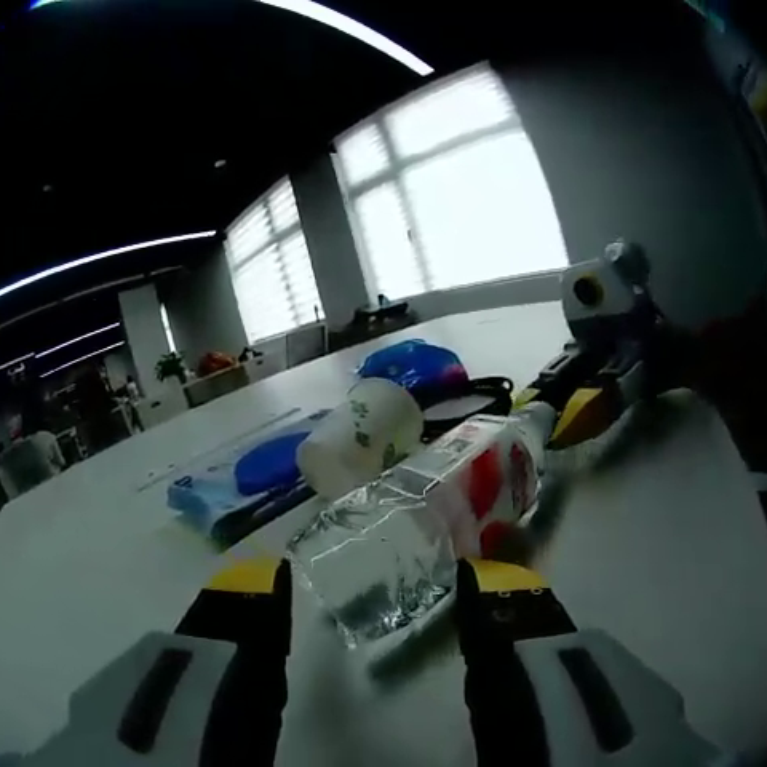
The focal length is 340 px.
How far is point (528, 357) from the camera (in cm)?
51.6
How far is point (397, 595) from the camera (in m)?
0.103
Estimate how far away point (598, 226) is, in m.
1.647
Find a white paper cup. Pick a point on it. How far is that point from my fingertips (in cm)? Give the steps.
Where the fingertips would meet: at (378, 532), depth: about 12.4 cm
White paper cup: at (373, 430), depth: about 23.5 cm
Ahead = object depth - fingertip depth = 23.5 - 12.4 = 11.1 cm
Right of the fingertips: about -0.6 cm
Down from the fingertips: about -3.1 cm
Distance = sqrt(ahead^2 + right^2 + down^2) = sqrt(11.1^2 + (-0.6)^2 + (-3.1)^2) = 11.5 cm
